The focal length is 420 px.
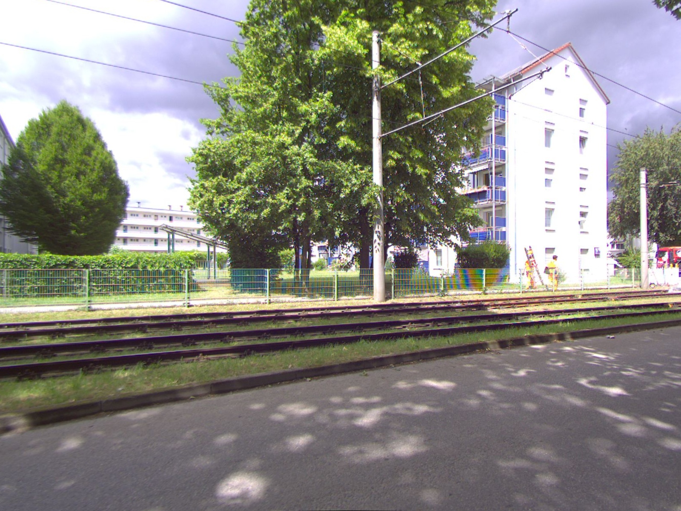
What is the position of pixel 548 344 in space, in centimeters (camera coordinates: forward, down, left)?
(692, 144, -350)

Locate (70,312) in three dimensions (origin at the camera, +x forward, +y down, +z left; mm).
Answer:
(10750, 1382, 6771)

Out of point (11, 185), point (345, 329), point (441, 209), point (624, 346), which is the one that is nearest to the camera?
point (624, 346)

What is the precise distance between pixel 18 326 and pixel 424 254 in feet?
104

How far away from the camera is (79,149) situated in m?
32.7

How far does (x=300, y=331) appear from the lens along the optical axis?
900cm

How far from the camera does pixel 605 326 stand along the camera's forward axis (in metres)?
8.56

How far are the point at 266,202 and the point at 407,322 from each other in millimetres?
7917

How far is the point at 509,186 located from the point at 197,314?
82.0 ft

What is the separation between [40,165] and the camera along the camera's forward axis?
30452 millimetres

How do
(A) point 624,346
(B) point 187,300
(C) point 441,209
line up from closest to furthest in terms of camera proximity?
(A) point 624,346 → (B) point 187,300 → (C) point 441,209

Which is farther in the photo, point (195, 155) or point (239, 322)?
point (195, 155)

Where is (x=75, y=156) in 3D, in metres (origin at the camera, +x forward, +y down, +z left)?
(32.18, -7.10, 19.83)

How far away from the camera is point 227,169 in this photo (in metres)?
18.4

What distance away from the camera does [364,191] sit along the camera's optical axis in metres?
15.4

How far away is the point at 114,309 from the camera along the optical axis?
443 inches

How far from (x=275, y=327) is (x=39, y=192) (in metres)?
30.2

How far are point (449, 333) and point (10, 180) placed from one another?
34098 mm

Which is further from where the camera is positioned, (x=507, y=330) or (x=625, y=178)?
(x=625, y=178)

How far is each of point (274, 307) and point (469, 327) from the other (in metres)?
5.60

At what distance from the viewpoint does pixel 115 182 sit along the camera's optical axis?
3520cm

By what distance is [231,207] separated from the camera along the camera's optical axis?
587 inches
